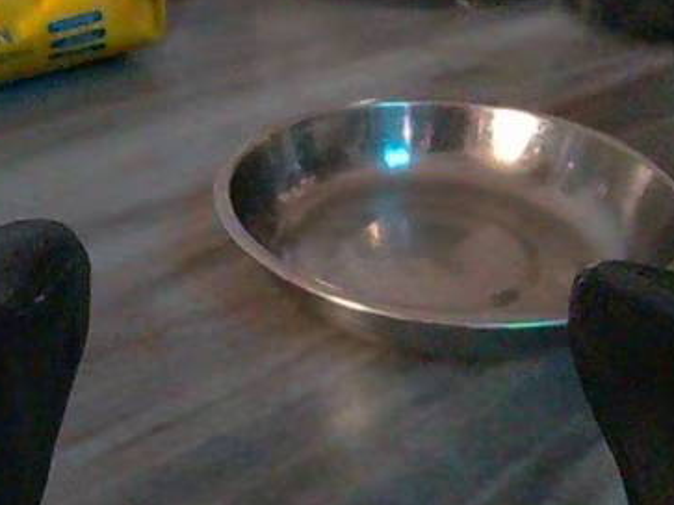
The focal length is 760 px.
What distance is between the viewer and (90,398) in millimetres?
202

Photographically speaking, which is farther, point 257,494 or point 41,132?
point 41,132

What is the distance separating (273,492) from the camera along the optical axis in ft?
0.589

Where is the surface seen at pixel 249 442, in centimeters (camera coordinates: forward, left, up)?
(19.2, 2.3, -4.9)

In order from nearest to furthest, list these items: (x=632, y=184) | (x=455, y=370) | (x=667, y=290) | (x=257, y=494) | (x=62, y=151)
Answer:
(x=667, y=290) < (x=257, y=494) < (x=455, y=370) < (x=632, y=184) < (x=62, y=151)

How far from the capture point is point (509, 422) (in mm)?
202

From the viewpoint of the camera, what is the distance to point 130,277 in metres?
0.251

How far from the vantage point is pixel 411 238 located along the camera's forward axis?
0.275 meters

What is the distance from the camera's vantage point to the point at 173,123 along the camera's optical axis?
1.187ft

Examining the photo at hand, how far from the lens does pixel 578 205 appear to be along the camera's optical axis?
29.5 cm

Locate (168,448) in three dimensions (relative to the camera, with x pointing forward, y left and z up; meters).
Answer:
(0.189, 0.043, -0.050)

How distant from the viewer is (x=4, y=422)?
0.071m

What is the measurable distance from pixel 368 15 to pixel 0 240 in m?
0.474

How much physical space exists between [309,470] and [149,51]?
341mm

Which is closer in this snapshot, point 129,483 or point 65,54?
point 129,483

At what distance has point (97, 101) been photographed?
1.255ft

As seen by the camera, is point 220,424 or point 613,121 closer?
point 220,424

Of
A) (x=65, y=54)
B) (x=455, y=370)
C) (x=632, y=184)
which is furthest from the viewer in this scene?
(x=65, y=54)

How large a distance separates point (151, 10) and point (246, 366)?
28.0 cm

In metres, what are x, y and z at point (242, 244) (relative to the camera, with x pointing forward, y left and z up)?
(0.220, 0.028, 0.003)

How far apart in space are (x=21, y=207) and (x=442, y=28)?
318 millimetres

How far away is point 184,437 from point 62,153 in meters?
0.188

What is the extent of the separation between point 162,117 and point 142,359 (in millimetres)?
183
